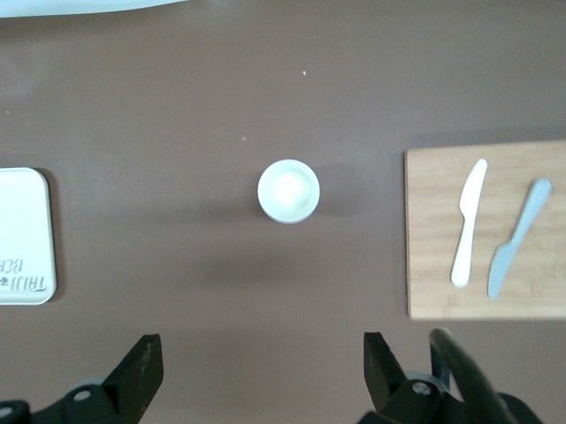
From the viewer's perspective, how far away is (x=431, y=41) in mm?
461

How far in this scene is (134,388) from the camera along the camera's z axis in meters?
0.122

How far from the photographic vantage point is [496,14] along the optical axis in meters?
0.450

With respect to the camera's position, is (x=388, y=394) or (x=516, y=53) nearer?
(x=388, y=394)

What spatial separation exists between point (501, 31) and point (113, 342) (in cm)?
73.0

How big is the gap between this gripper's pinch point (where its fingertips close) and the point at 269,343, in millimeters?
383

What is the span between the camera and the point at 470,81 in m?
0.459

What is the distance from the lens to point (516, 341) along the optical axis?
0.480 meters

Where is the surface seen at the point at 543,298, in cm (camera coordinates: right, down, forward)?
(35.4, 11.6, 46.4)

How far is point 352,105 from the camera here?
18.84 inches

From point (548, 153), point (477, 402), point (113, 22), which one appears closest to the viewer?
point (477, 402)

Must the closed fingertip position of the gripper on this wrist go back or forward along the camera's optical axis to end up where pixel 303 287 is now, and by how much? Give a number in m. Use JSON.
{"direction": "forward", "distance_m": 0.344}

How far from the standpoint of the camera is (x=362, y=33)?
46.9 centimetres

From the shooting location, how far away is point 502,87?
45.6 cm

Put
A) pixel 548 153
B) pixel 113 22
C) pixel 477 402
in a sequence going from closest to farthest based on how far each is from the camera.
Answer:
pixel 477 402 < pixel 548 153 < pixel 113 22

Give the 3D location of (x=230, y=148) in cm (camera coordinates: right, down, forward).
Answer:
(-8.0, -9.5, 50.2)

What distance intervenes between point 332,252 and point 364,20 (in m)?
0.326

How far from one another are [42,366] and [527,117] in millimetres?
833

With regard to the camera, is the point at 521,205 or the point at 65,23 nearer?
the point at 521,205

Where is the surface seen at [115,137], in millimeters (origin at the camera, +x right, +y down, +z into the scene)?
(-259, -116, 520)

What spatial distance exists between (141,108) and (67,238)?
0.239m

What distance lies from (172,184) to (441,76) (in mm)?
412

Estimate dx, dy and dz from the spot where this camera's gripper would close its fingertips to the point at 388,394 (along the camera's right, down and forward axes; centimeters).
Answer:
(4.5, 0.1, -5.1)

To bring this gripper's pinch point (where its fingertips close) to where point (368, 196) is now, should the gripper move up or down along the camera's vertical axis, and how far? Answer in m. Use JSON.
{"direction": "up", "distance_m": 0.084}

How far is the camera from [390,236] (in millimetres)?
488

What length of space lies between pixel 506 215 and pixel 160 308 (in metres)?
0.522
